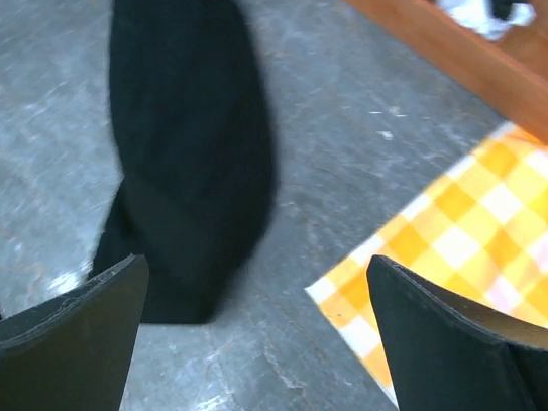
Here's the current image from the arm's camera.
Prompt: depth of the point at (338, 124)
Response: It's roughly 34.5 centimetres from the lens.

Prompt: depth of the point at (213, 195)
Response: It's roughly 32.5 centimetres from the lens.

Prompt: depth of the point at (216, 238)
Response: It's roughly 31.5 centimetres from the lens.

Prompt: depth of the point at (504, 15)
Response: It's roughly 30.5 centimetres from the lens.

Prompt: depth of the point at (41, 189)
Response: It's roughly 33.3 centimetres from the lens.

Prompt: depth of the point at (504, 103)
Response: It's roughly 33.3 centimetres from the lens.

